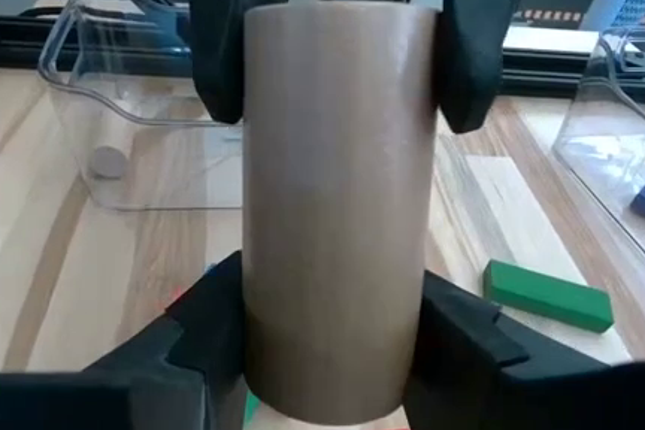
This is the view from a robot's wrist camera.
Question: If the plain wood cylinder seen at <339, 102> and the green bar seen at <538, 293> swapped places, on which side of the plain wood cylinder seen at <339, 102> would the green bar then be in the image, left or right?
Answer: Left.

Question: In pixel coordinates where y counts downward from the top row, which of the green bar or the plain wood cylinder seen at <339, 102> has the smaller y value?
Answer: The plain wood cylinder.

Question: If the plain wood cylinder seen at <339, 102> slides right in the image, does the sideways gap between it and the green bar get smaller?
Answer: Yes.

